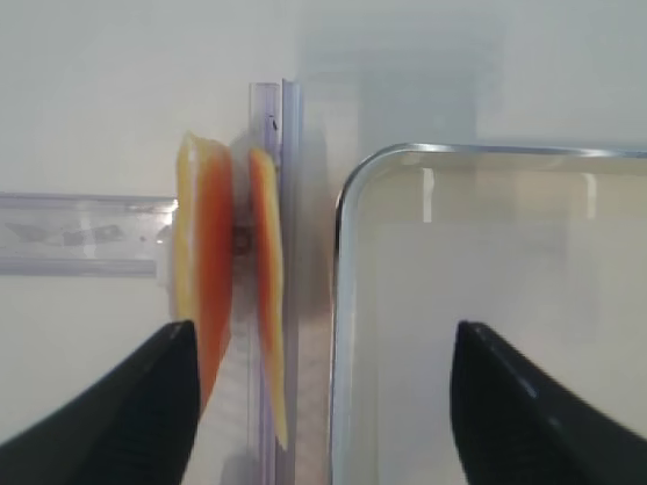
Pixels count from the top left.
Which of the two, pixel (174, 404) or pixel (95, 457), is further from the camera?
Pixel (174, 404).

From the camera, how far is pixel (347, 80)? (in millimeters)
241 mm.

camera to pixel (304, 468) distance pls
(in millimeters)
271 mm.

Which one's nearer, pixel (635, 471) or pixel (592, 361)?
Pixel (635, 471).

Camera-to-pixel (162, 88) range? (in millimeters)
237 mm.

